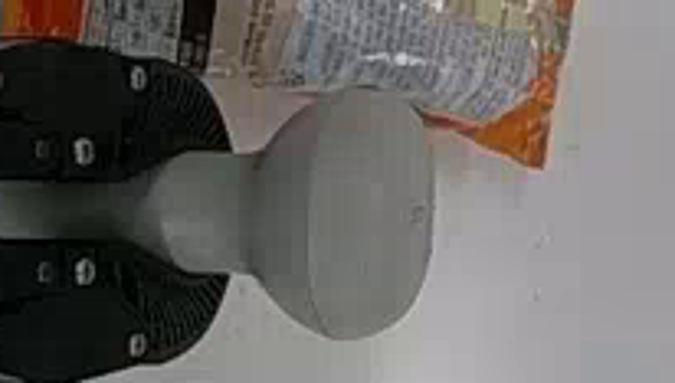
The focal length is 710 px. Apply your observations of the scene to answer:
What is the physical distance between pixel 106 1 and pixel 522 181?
0.229m

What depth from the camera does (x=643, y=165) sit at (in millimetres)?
414

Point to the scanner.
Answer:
[348, 214]

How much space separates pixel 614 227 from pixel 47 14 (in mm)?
319

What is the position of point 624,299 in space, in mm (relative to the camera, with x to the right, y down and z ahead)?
(181, 69, 428)

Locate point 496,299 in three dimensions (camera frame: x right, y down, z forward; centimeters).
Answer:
(8.9, 6.0, 38.7)

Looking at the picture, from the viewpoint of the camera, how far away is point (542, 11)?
0.298 m

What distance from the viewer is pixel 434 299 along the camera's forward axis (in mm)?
370

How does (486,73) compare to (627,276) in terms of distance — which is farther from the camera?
(627,276)

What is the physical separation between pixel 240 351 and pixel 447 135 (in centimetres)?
14.4

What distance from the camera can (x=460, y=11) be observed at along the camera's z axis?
0.907ft

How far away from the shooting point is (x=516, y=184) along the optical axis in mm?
378

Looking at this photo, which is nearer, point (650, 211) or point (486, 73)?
point (486, 73)

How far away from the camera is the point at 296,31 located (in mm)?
251

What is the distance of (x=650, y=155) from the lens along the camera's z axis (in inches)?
16.33

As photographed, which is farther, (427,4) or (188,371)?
(188,371)

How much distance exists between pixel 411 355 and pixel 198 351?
110 millimetres

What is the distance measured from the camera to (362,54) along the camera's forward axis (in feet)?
0.864
